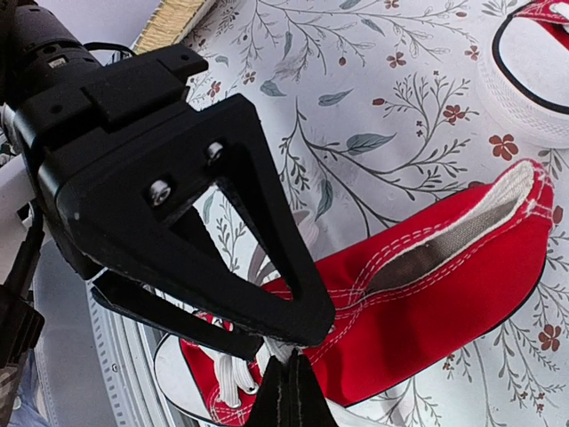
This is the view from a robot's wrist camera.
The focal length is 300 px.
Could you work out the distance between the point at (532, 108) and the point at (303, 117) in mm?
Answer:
about 151 millimeters
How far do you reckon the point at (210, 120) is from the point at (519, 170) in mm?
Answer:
about 93 millimeters
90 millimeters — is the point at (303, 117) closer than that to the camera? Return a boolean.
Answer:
false
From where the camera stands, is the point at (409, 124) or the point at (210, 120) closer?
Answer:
the point at (210, 120)
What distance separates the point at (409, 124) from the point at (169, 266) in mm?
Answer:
about 158 millimeters
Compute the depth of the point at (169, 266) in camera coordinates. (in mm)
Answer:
about 65 millimeters
